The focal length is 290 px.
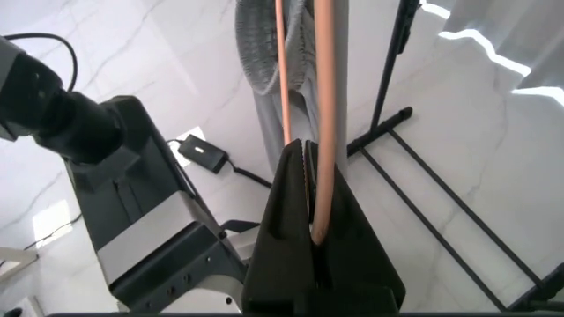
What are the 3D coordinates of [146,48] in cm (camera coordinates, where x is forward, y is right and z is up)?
(155.1, -72.5, 60.5)

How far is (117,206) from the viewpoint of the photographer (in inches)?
15.71

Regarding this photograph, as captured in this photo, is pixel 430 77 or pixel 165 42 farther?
pixel 165 42

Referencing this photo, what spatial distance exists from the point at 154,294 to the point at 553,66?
4.676 ft

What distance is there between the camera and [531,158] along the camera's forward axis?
1.026 m

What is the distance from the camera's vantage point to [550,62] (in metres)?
1.018

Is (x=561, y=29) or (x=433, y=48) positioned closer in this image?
(x=561, y=29)

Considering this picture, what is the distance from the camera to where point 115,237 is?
1.264 feet

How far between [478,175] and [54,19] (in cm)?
254.4

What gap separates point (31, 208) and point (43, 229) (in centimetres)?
14.1

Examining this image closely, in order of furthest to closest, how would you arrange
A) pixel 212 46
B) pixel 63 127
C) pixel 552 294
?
pixel 212 46 > pixel 552 294 > pixel 63 127

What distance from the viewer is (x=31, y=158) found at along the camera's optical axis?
4.483 feet

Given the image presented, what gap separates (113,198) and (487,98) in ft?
4.430

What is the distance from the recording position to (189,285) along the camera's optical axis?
1.192ft

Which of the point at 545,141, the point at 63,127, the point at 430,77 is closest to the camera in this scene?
the point at 63,127

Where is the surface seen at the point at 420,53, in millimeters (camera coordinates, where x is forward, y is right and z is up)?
(1292, 646, 485)

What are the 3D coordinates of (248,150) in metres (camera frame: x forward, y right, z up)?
(1.196, -0.130, 0.039)

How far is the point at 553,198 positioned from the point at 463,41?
2.434 ft

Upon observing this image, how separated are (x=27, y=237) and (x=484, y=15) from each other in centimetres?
214.5

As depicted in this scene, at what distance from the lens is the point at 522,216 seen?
95.5 cm

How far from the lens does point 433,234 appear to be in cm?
97.8

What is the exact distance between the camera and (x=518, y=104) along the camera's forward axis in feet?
3.649

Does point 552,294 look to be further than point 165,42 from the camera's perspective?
No
